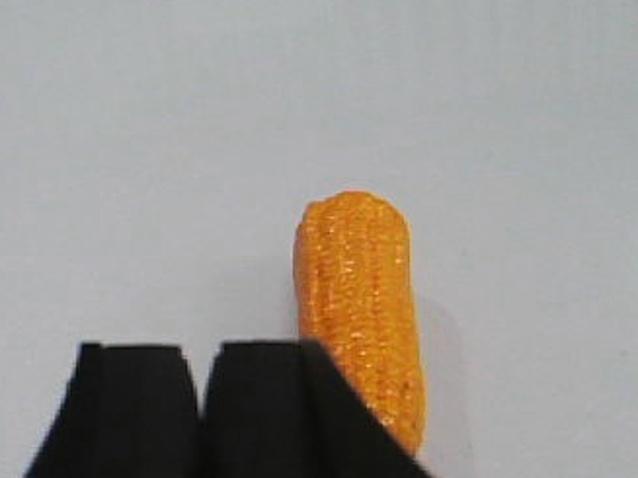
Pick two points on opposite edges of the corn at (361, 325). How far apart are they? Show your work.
Real size ≈ 4.1 cm
Endpoints: (299, 332), (415, 320)
Size in the image = √((415 − 299)² + (332 − 320)²) = 117 px
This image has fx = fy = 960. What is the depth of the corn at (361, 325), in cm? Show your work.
Depth = focal length × real size / size in the image = 960 × 4.1 / 117 = 33.6 cm
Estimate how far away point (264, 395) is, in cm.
10.1
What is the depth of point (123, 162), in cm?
53.5
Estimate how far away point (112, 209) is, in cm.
49.3
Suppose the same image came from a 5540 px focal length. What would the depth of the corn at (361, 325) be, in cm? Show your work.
Depth = focal length × real size / size in the image = 5540 × 4.1 / 117 = 194.1 cm
